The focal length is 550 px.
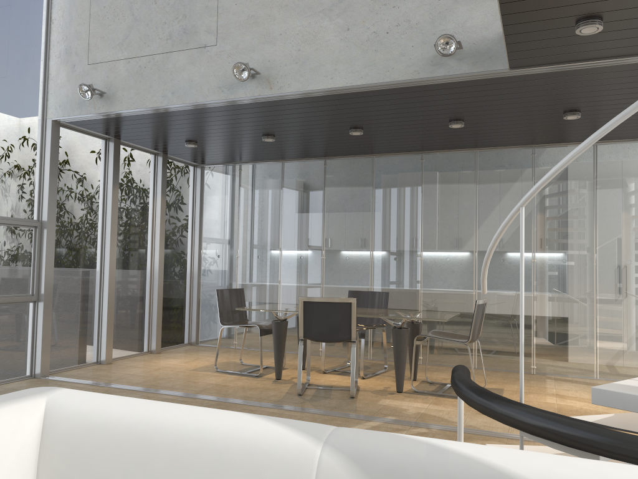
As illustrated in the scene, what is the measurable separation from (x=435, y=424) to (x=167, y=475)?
298 cm

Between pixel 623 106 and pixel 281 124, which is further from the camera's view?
pixel 281 124

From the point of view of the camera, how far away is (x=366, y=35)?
4.53 metres

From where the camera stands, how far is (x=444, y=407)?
4824 mm

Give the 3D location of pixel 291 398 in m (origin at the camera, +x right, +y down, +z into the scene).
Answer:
(-0.25, 1.45, 5.02)

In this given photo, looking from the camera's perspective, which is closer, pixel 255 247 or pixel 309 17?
pixel 309 17

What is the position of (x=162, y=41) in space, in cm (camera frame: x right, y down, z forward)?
(-150, -190, 531)

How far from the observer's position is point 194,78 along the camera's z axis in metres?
5.15

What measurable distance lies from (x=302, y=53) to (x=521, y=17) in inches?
79.4

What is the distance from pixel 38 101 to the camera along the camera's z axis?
5.78m

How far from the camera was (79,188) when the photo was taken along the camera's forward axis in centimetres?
629

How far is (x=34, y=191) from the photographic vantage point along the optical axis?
5738 millimetres

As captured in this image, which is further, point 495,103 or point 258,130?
point 258,130

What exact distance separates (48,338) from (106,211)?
1.64 metres

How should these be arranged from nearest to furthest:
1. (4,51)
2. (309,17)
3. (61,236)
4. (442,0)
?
1. (442,0)
2. (309,17)
3. (4,51)
4. (61,236)

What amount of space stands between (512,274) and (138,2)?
5070mm

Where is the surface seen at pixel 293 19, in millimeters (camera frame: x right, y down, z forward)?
(-224, -1906, 4794)

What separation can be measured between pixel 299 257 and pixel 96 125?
309cm

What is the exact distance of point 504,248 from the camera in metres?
6.66

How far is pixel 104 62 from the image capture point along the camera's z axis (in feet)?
18.3

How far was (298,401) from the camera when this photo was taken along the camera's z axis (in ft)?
16.1

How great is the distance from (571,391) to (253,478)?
4899 mm

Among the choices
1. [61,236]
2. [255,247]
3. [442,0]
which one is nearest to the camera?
[442,0]
